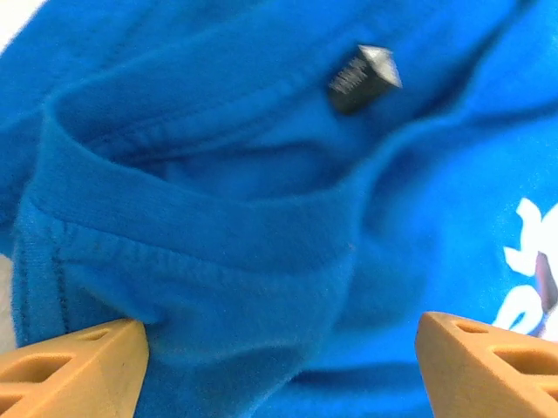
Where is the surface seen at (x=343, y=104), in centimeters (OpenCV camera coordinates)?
(2.2, -3.3, 10.9)

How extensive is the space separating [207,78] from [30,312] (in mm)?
74

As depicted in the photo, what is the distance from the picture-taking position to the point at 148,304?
0.089 meters

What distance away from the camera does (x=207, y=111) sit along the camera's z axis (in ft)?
0.305

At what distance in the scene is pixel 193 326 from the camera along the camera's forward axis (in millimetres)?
92

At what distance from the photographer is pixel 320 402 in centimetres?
12.1

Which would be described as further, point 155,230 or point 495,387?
point 155,230

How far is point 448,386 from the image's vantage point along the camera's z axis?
78 millimetres

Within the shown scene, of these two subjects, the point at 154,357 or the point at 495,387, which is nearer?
the point at 495,387

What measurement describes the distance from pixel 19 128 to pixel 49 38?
0.024 meters

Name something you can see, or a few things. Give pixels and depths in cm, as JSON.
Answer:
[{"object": "collar", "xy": [174, 235], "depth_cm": 8.6}]

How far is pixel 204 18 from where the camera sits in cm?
9.4

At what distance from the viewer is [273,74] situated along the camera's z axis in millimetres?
97

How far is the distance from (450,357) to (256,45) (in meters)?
0.093

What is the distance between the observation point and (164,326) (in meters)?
0.092

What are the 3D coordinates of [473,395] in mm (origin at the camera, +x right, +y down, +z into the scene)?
(40, 38, 68)

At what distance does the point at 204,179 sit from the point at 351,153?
4.9cm
